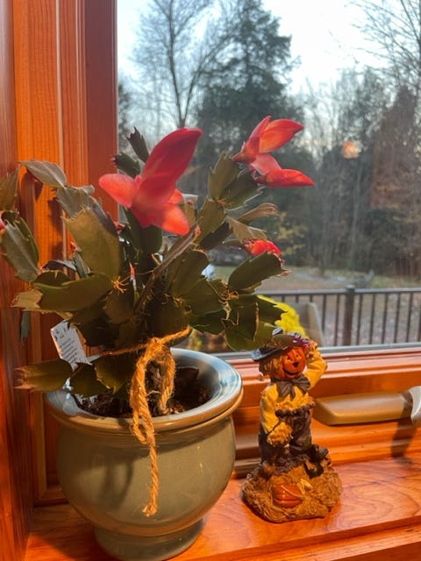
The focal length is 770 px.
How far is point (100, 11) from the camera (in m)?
0.726
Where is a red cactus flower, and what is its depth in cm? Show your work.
Pixel: (157, 183)
Edges: (137, 218), (188, 129)
Span in the image = √((188 − 137)² + (218 − 129)²) = 103 px
True span ≈ 6.6 cm
Depth = focal length × true span ÷ span in the image = 770 × 6.6 ÷ 103 = 49.3 cm
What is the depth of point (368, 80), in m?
0.936
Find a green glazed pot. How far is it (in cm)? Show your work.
Pixel: (125, 466)
Edges: (85, 517), (241, 393)
Span in the image = √((241 − 85)² + (517 − 393)²) = 199 px
True span ≈ 15.6 cm
Depth = focal length × true span ÷ span in the image = 770 × 15.6 ÷ 199 = 60.4 cm
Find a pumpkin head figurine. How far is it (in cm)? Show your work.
Pixel: (288, 433)
Edges: (288, 333), (288, 519)
Span in the image = 519 − 333 = 186 px
True span ≈ 17.1 cm
Depth = focal length × true span ÷ span in the image = 770 × 17.1 ÷ 186 = 70.8 cm
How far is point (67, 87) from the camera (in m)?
0.686
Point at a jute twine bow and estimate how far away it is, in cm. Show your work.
Pixel: (141, 400)
Edges: (146, 515), (155, 337)
Span in the image = √((155 − 146)² + (515 − 337)²) = 178 px
True span ≈ 12.9 cm
Depth = focal length × true span ÷ span in the image = 770 × 12.9 ÷ 178 = 55.8 cm
